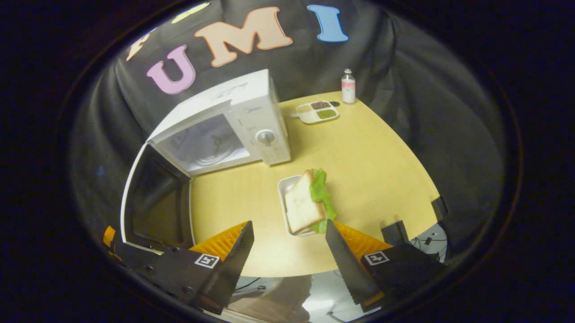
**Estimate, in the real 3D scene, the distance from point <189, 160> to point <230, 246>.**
20.9 in.

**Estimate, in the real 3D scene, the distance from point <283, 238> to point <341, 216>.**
6.1 in.

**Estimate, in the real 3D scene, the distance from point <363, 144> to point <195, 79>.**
31.4 in.

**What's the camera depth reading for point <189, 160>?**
18.9 in.

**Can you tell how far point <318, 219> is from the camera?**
8.6 in.

